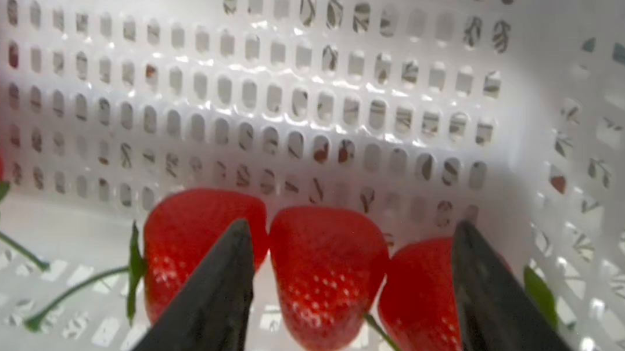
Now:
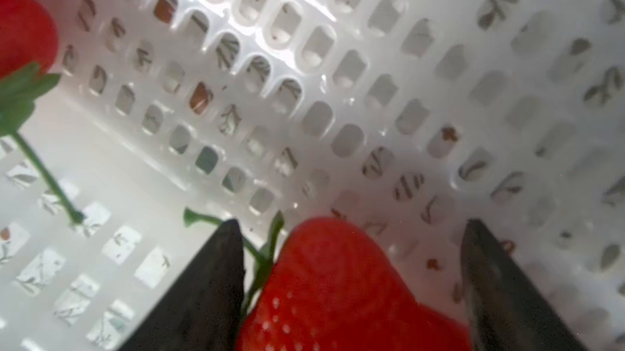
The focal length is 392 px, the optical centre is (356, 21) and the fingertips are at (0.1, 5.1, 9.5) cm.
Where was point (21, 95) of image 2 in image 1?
out of view
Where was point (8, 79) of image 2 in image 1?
out of view
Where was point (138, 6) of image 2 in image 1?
[43, 111]
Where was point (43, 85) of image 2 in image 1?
out of view
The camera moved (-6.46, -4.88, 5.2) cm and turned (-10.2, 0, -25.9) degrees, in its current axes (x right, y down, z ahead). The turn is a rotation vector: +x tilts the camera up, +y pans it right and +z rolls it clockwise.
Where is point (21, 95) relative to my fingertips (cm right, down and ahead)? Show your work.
In image 1: out of view, so can't triangulate
Estimated depth ≈ 9.2 cm
Right of the camera = (x − centre x) × depth / focal length = (21 − 356) × 9.2 / 392 = -7.9 cm
Down from the camera = (y − centre y) × depth / focal length = (95 − 21) × 9.2 / 392 = 1.7 cm
Offset = (right, down, depth) − fingertips = (-7.9, 1.7, 9.2) − (0.1, 5.1, 9.5) = (-8.0, -3.4, -0.3) cm
Between the fingers? no
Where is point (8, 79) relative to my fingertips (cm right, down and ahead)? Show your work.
In image 1: out of view, so can't triangulate
Estimated depth ≈ 8.9 cm
Right of the camera = (x − centre x) × depth / focal length = (8 − 356) × 8.9 / 392 = -7.9 cm
Down from the camera = (y − centre y) × depth / focal length = (79 − 21) × 8.9 / 392 = 1.3 cm
Offset = (right, down, depth) − fingertips = (-7.9, 1.3, 8.9) − (0.1, 5.1, 9.5) = (-8.0, -3.8, -0.6) cm
Between the fingers? no
